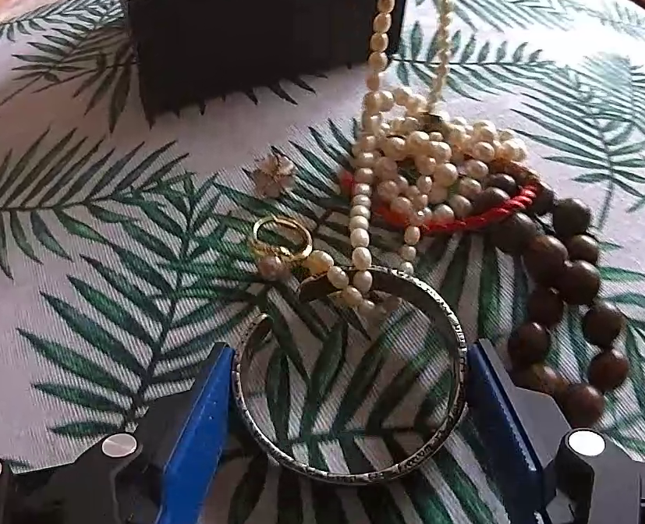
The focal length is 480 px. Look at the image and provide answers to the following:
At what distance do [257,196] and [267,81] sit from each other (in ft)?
0.228

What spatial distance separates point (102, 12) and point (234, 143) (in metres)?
0.178

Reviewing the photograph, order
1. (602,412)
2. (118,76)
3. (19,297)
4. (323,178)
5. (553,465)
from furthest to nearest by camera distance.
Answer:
1. (118,76)
2. (323,178)
3. (19,297)
4. (602,412)
5. (553,465)

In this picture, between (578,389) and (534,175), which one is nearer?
(578,389)

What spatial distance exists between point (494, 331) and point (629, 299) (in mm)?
57

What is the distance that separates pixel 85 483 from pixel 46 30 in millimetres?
301

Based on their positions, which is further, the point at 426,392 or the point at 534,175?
the point at 534,175

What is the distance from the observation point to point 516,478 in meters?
0.076

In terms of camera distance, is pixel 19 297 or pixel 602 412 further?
pixel 19 297

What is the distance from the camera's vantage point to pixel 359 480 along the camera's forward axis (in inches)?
4.36

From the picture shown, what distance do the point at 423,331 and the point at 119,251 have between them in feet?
0.336

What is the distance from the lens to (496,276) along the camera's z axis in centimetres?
15.1

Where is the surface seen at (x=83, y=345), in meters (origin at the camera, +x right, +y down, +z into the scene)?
(-0.073, 0.026, 0.132)

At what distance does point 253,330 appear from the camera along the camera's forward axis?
0.439ft

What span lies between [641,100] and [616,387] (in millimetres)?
199

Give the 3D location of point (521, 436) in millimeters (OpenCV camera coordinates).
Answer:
(36, 33, 80)

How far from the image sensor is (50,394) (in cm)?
12.2

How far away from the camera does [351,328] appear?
0.140m

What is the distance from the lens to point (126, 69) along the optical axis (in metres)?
0.219

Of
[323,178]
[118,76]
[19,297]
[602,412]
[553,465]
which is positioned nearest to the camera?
[553,465]

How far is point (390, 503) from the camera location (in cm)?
11.0

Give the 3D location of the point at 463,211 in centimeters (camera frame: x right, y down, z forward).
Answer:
(4.7, -1.6, 15.4)

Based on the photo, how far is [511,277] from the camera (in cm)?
15.1
